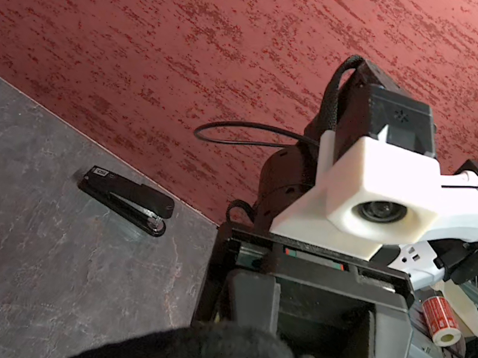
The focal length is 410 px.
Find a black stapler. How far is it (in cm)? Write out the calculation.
Position in the image: (131, 199)
Opposite edges: (82, 177), (166, 218)
Span in pixels = √((166 - 82)² + (218 - 177)²) = 93 px
Real span ≈ 14.5 cm
Depth = focal length · real span / span in pixels = 410 · 14.5 / 93 = 63.9 cm
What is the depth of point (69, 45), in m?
0.736
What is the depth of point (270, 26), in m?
0.673
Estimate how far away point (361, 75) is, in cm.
22.5
